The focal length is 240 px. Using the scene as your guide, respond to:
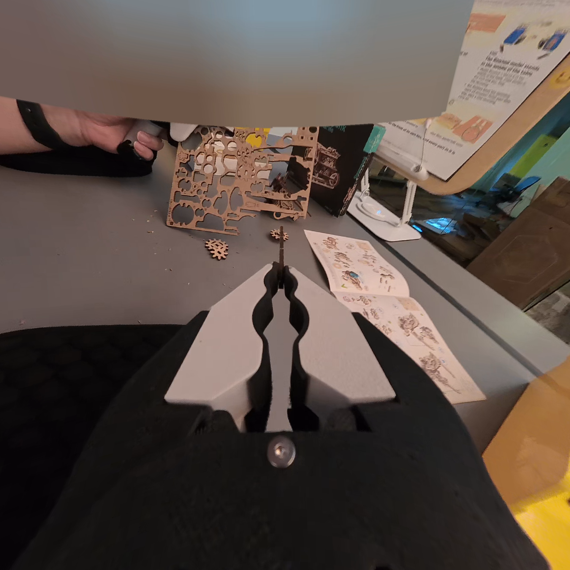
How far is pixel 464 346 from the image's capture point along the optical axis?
32.5 cm

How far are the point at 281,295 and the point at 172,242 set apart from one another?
15.0 centimetres

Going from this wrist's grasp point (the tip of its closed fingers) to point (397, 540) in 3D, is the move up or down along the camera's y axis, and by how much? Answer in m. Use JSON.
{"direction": "down", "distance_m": 0.055}

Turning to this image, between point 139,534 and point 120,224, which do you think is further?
point 120,224

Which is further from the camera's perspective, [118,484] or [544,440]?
[544,440]

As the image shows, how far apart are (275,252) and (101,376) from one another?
0.803 feet

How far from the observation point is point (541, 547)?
0.18 meters

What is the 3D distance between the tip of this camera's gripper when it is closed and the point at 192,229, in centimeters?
21.7

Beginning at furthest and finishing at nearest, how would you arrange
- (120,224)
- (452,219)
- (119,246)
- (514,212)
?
(514,212), (452,219), (120,224), (119,246)

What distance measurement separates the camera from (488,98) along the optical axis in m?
0.36

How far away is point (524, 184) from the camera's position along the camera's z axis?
14.869ft

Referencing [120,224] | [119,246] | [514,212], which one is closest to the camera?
[119,246]

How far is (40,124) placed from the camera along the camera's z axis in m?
0.27

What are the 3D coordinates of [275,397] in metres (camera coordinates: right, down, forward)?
(-0.008, 0.093, 0.198)

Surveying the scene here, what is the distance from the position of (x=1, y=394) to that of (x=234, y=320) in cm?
15.2

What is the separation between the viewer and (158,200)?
0.35 m

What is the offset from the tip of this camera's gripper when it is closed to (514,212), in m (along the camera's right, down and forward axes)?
(4.407, -1.375, 4.441)

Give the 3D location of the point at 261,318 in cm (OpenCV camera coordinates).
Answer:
(-1.0, 1.4, 10.0)

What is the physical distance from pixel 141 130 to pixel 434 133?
45.7 centimetres

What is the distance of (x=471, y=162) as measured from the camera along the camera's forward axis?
1.215 feet

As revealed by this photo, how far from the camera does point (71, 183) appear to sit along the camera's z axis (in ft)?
1.05

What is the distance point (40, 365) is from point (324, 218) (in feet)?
1.49

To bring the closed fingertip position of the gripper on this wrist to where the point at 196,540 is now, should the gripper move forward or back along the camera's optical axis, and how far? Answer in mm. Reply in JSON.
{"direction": "back", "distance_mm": 114}

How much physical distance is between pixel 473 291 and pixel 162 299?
52.9cm

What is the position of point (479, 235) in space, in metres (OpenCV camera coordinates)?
(2.248, -0.573, 2.772)

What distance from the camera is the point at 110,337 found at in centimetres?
17.3
